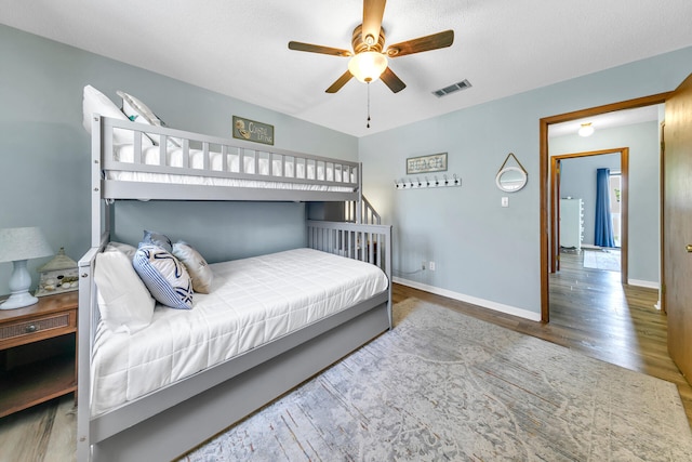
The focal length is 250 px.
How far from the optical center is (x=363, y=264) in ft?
7.61

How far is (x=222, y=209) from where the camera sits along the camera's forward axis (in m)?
2.66

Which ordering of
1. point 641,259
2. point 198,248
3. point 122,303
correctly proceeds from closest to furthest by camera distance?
point 122,303, point 198,248, point 641,259

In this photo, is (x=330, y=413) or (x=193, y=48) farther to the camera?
(x=193, y=48)

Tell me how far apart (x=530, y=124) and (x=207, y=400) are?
359 cm

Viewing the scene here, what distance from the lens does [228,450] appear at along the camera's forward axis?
4.00 feet

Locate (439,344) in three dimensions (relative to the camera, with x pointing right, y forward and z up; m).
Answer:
(0.81, 2.16, -0.99)

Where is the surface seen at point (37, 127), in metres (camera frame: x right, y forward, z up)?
(-2.22, 1.78, 0.74)

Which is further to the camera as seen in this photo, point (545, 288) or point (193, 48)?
point (545, 288)

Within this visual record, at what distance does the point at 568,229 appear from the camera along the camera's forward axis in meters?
6.20

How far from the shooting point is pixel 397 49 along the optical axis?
157 centimetres

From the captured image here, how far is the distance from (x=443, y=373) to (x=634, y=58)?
300 cm

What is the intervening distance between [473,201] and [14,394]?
13.1 ft

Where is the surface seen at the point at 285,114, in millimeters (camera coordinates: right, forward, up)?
(-795, 3281, 1547)

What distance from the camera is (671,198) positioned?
183cm

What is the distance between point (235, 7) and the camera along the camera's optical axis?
5.14 ft

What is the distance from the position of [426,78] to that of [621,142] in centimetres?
380

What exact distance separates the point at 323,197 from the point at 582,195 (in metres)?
7.60

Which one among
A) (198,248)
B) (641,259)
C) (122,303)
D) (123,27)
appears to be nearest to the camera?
(122,303)

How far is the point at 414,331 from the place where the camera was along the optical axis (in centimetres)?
238

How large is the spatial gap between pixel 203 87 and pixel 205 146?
1378mm

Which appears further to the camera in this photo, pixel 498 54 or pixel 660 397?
pixel 498 54

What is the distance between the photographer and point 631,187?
3.75 m
